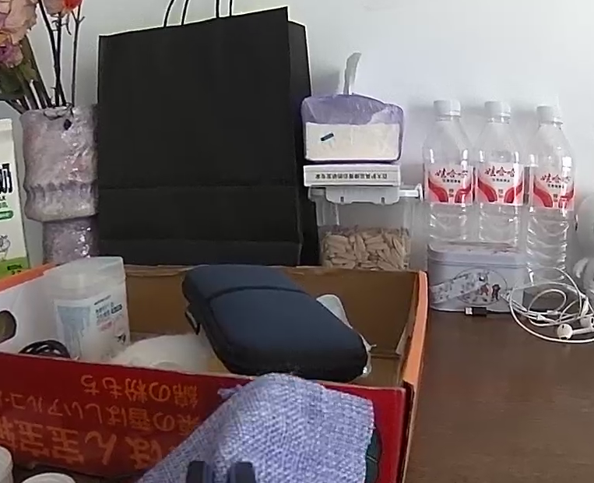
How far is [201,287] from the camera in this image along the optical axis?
0.327 meters

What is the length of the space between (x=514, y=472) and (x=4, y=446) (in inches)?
11.03

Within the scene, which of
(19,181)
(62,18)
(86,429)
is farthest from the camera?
(19,181)

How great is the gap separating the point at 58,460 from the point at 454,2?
26.46 inches

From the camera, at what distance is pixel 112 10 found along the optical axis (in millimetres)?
767

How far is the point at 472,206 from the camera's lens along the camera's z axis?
66.3 cm

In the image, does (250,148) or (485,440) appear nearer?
(485,440)

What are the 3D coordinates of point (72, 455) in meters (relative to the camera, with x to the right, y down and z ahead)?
(-0.112, 0.106, 0.260)

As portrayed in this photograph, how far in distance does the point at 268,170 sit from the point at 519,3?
0.394 metres

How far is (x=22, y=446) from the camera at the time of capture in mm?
268

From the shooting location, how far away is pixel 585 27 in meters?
0.644

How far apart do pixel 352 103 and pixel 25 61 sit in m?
0.399

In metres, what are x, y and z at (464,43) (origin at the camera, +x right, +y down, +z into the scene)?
(0.214, -0.254, 0.681)

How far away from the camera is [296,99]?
636 mm

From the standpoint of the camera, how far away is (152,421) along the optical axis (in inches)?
9.60

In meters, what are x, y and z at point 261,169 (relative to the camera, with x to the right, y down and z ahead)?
(-0.038, -0.080, 0.641)

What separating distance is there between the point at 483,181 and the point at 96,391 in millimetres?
535

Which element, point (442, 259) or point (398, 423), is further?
point (442, 259)

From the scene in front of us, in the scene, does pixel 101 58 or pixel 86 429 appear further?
pixel 101 58

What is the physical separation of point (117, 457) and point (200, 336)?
98mm

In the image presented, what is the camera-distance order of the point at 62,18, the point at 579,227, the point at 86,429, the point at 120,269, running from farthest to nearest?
the point at 579,227 → the point at 62,18 → the point at 120,269 → the point at 86,429

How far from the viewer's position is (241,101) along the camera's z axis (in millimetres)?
639

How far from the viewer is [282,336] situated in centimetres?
26.4
